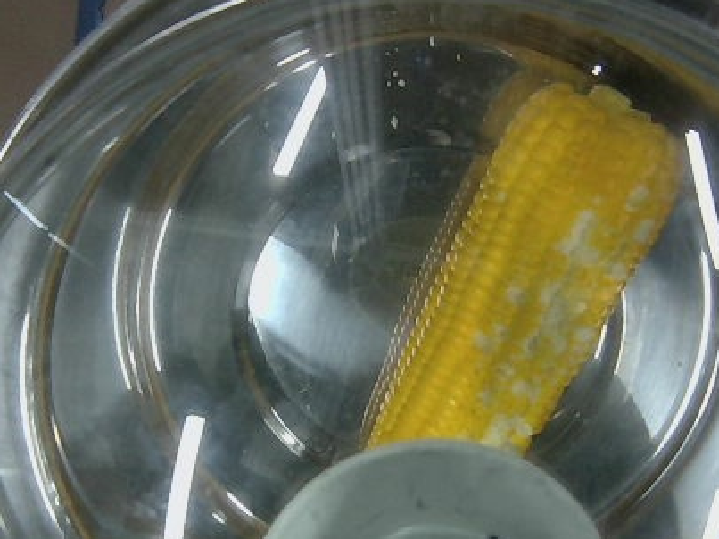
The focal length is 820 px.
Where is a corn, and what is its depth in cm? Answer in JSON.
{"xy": [548, 318], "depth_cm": 22.8}
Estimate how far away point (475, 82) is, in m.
0.226
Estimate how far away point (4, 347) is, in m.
0.203
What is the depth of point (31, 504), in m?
0.217
